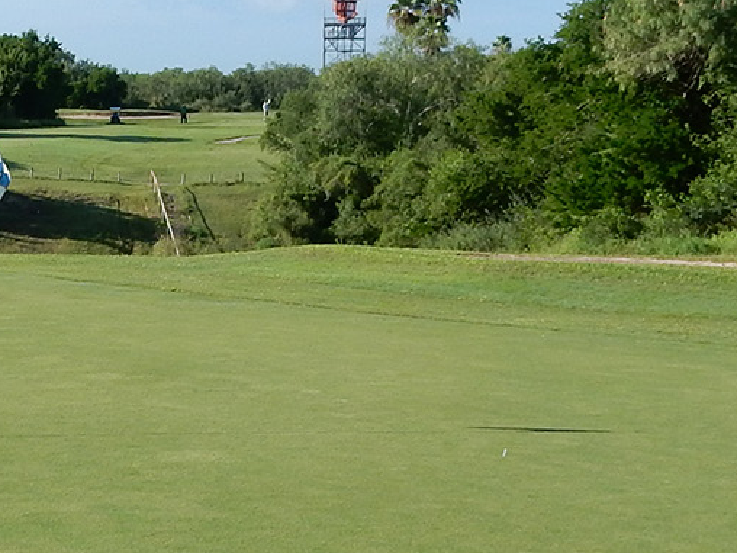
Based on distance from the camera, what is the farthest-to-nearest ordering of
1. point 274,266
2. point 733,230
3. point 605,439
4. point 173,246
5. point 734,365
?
point 173,246
point 733,230
point 274,266
point 734,365
point 605,439

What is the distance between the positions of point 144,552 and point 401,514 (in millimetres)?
1414

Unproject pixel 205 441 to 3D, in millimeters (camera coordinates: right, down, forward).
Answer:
(-937, 953, 10590)

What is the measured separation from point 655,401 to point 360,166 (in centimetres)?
4143

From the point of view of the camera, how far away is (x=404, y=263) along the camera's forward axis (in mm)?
26554

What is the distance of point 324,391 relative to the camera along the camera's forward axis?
42.7 ft

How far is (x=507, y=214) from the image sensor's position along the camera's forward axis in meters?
48.7

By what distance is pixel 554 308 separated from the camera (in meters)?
21.7

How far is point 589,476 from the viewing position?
9.70 m

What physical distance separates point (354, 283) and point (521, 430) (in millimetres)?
12969

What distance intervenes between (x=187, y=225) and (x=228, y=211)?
116 inches

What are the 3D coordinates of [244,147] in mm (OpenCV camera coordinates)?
(-5155, -5354, 76635)

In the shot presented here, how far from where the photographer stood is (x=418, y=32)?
6357cm

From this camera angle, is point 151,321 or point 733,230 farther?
point 733,230

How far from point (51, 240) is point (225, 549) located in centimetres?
4826

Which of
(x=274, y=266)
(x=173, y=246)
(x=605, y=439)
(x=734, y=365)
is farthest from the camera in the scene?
(x=173, y=246)

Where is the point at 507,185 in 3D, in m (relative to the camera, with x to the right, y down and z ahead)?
(3.49, -2.36, 48.99)

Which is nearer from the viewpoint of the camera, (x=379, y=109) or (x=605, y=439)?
(x=605, y=439)

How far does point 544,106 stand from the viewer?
156 feet

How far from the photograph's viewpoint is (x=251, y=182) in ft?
213

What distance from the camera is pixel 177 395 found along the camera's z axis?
1250 centimetres

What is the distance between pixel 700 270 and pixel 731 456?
1474 cm

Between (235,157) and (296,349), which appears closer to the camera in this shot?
(296,349)
